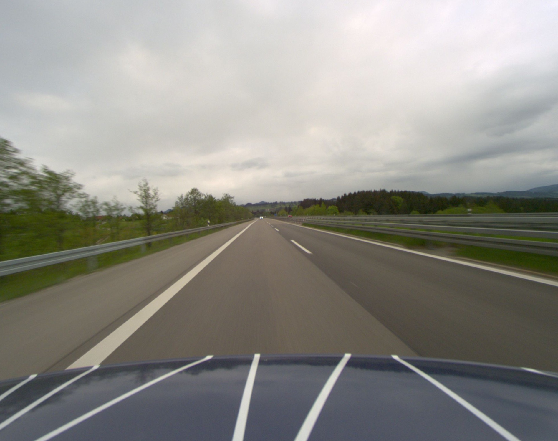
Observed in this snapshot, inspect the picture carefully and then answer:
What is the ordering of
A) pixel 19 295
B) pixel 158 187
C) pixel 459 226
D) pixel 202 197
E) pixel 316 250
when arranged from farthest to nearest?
1. pixel 202 197
2. pixel 158 187
3. pixel 459 226
4. pixel 316 250
5. pixel 19 295

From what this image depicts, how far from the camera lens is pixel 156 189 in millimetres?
29334

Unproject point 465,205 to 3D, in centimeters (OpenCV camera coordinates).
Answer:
(2605, -204, 4021)

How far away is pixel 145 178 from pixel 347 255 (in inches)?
1041

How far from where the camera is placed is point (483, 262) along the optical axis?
27.2ft

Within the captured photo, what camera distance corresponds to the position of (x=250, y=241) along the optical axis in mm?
17592

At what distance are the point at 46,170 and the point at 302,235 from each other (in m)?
20.3

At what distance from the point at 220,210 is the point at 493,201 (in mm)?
55061

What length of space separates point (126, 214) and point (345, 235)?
22.7 meters

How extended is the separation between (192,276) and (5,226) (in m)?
13.8

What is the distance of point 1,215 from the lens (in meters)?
13.3

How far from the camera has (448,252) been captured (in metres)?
11.6

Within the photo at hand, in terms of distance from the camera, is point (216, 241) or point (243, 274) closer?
point (243, 274)

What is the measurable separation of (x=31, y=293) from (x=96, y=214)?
2539 centimetres

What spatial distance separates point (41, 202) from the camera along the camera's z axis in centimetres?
1490

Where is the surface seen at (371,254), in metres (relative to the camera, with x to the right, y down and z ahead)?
(3.71, 1.41, 11.27)

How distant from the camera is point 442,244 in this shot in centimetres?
1034

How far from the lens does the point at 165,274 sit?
795 cm

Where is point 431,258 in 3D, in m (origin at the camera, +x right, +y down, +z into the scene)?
(5.43, 1.38, 10.18)

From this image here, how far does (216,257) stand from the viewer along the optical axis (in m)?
11.1

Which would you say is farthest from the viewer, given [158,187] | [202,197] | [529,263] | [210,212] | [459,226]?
[202,197]

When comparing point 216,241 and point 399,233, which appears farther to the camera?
point 216,241

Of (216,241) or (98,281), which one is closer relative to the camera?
(98,281)
